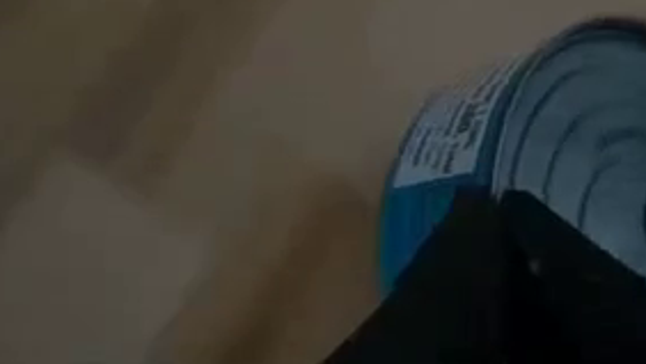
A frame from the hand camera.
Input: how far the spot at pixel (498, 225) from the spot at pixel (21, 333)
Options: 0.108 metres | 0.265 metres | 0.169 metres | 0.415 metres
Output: 0.108 metres
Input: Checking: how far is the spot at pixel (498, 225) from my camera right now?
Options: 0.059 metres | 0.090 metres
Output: 0.090 metres
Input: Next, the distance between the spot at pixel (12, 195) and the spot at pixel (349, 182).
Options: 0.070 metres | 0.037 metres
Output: 0.070 metres
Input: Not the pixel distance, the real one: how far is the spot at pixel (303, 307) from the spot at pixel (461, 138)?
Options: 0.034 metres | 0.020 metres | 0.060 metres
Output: 0.060 metres
